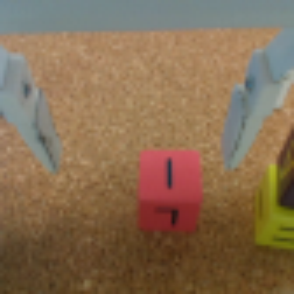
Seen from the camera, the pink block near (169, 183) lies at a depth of 199 mm.
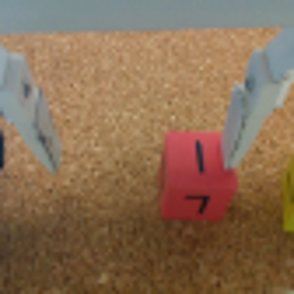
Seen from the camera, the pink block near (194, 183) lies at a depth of 173 mm.
